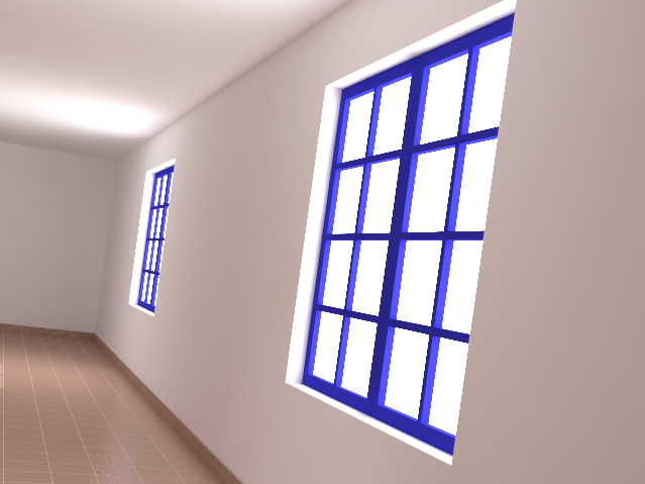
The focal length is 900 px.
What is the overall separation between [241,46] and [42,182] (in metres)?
7.70

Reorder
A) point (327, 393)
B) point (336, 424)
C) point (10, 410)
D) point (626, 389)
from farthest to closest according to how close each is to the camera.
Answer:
point (10, 410)
point (327, 393)
point (336, 424)
point (626, 389)

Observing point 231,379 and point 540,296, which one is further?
point 231,379

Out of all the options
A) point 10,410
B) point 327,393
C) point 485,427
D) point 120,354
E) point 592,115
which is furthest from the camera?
point 120,354

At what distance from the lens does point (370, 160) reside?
389 centimetres

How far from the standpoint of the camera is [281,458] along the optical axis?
416 centimetres

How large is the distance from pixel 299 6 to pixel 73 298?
8.85 m

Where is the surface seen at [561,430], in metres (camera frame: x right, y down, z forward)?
(0.59, 0.47, 2.19)

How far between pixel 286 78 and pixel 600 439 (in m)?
3.37

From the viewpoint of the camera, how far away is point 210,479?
5.09 m

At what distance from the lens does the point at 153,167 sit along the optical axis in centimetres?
924

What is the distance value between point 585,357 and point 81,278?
11.0 meters

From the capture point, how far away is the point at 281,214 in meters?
4.73

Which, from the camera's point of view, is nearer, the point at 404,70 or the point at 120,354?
the point at 404,70

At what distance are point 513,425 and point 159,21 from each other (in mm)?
3399

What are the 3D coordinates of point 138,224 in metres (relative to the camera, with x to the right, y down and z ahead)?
(-1.98, -0.18, 9.72)

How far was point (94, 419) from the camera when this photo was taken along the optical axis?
21.2 feet

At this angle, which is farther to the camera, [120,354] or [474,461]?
[120,354]

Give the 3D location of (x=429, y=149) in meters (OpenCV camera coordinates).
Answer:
(0.40, -0.34, 3.35)

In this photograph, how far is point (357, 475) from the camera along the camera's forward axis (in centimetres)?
330

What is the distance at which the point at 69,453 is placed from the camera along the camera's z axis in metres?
5.27

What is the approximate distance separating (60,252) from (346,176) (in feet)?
28.7

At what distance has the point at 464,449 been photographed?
8.56 feet
